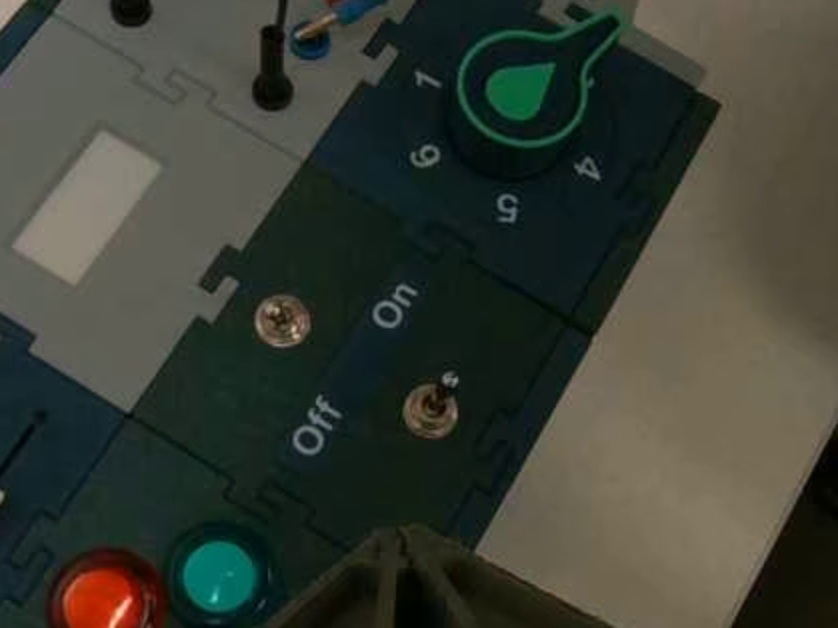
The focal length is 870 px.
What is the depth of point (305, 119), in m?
0.288
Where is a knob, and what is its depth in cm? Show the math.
Position in the image: (527, 69)
Endpoints: (465, 57), (586, 109)
Apparent size = sqrt((586 - 465)**2 + (109 - 57)**2) = 132 px
Real size ~ 4.2 cm
Distance = focal length * real size / apparent size = 870 * 4.2 / 132 = 27.7 cm
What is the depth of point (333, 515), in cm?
26.2
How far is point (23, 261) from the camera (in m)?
0.271
